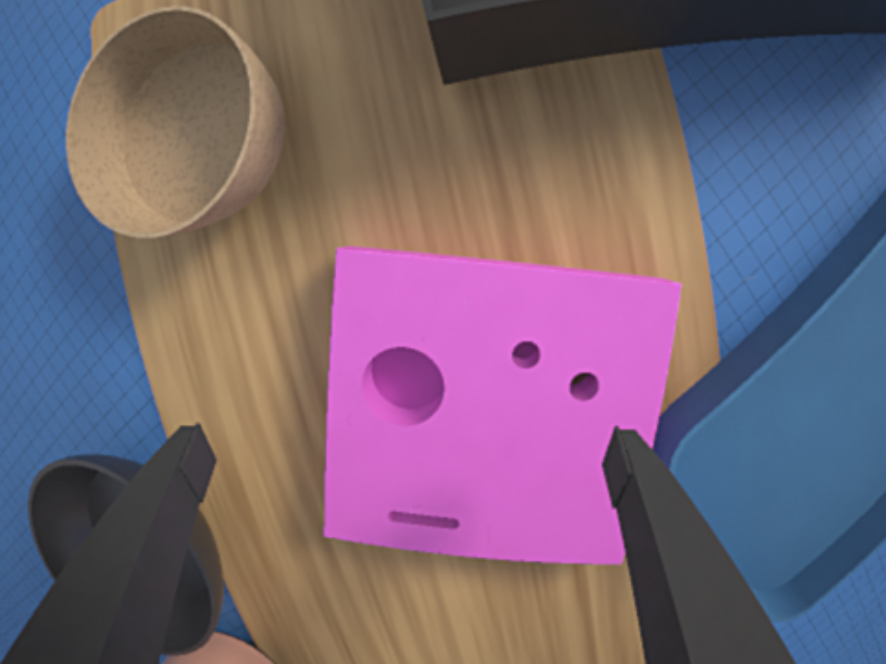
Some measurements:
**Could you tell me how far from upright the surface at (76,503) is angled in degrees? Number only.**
32

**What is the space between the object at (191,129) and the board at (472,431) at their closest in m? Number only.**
0.037

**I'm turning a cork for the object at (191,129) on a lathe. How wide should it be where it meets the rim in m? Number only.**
0.076

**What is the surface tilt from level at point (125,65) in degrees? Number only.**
84

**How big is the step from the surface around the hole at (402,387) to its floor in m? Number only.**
0.018

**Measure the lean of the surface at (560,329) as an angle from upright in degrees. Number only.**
90

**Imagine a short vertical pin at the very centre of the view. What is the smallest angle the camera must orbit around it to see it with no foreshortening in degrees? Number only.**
78

